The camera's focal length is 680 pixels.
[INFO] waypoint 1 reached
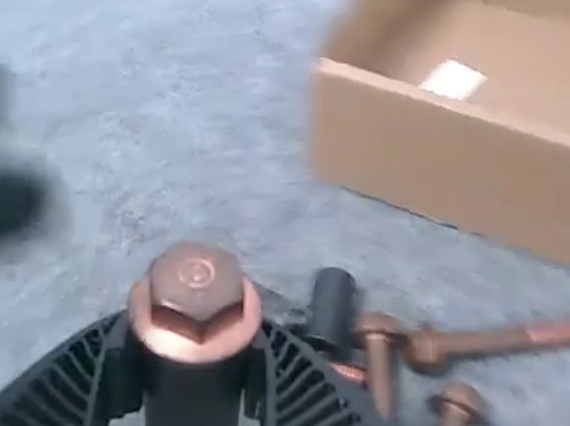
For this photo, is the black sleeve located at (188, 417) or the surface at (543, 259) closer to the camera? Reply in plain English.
The black sleeve located at (188, 417), by the look of it.
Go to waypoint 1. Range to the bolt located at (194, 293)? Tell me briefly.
10.5 cm or so.
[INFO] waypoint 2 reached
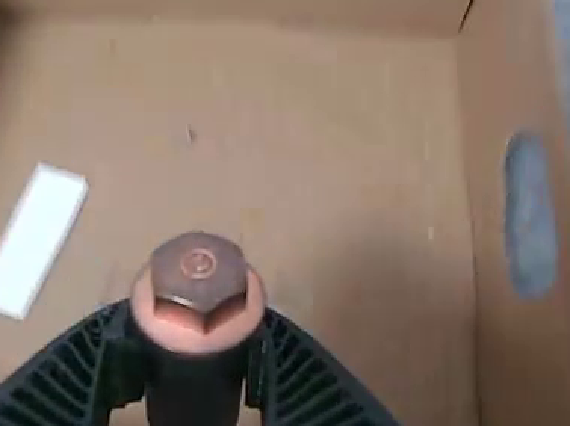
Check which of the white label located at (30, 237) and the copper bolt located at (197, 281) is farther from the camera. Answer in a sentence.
It would be the white label.
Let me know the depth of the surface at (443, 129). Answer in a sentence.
The camera is 24.8 cm from the surface at (443, 129).
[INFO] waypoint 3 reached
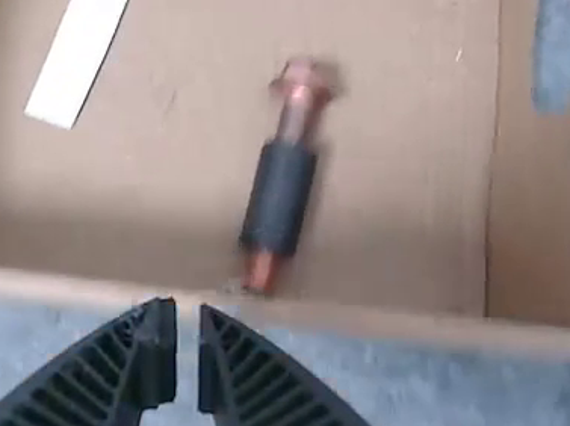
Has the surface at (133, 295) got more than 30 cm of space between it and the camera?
No
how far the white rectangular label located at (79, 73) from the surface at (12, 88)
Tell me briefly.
About 2.3 cm apart.
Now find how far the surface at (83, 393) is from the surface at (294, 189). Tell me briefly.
About 12.0 cm apart.
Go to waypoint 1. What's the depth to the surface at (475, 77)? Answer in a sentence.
It's roughly 38.3 cm from the lens.
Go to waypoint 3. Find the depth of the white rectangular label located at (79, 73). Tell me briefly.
Somewhere near 22.6 cm.
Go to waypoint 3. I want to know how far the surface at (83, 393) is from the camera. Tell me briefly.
Around 10.0 cm.
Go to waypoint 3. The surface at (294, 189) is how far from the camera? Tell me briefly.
21.1 cm.
